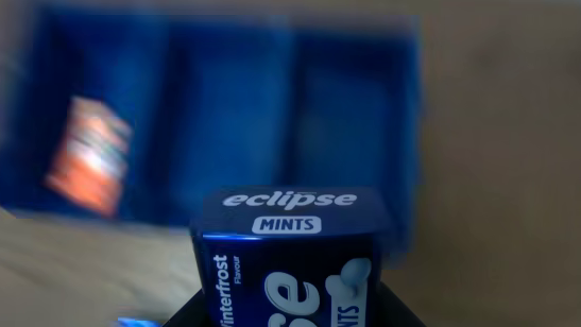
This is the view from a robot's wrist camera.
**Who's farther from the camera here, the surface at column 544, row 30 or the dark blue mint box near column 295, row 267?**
the surface at column 544, row 30

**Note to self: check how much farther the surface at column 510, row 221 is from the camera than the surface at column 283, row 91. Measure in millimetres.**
approximately 43 mm

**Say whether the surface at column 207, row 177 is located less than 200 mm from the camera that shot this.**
nope

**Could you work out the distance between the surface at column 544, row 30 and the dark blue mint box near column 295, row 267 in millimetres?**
approximately 409 mm

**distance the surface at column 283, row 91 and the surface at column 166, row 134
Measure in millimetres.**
approximately 103 mm

